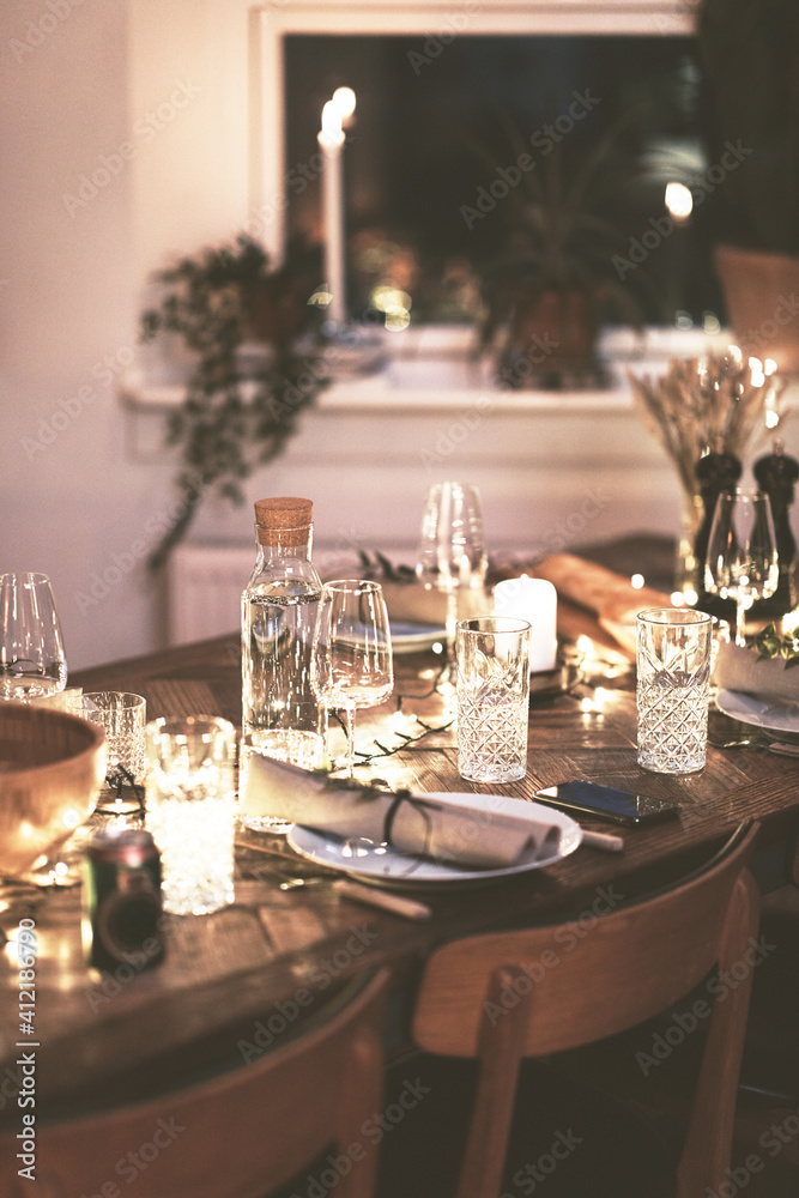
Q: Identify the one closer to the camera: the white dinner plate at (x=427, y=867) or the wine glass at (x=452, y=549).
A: the white dinner plate
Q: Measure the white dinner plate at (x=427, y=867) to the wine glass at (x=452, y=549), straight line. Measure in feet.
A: 2.0 feet
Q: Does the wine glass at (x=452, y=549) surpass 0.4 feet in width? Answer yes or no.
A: no
